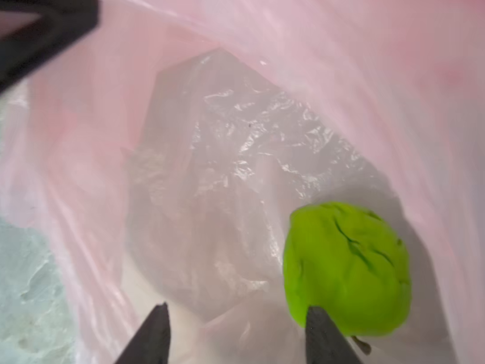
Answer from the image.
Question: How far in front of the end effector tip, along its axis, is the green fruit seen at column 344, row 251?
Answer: 6.1cm

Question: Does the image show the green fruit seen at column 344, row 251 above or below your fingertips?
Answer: above

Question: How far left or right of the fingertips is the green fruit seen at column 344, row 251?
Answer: 5.3cm to the right

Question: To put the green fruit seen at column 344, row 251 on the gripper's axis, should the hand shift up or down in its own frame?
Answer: down

